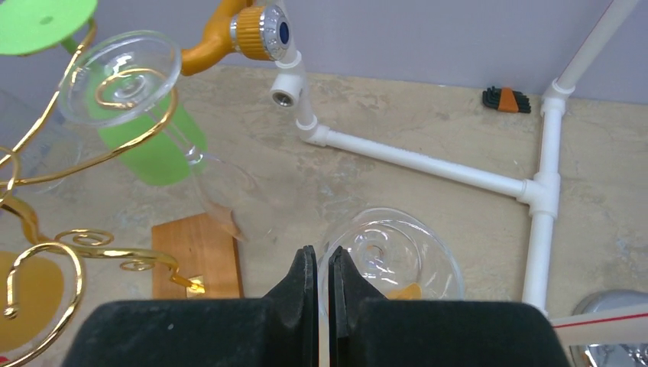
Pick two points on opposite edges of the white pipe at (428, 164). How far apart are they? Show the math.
Actual size ≈ 29.8 cm
Endpoints: (325, 137), (522, 189)
Apparent size = √((522 − 325)² + (189 − 137)²) = 204 px
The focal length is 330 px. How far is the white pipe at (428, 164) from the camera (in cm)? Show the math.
Depth = focal length × actual size ÷ apparent size = 330 × 29.8 ÷ 204 = 48.2 cm
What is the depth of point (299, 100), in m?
0.46
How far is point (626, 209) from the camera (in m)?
0.47
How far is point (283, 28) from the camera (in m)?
0.25
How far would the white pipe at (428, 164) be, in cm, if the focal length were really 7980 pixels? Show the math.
Depth = focal length × actual size ÷ apparent size = 7980 × 29.8 ÷ 204 = 1165.7 cm
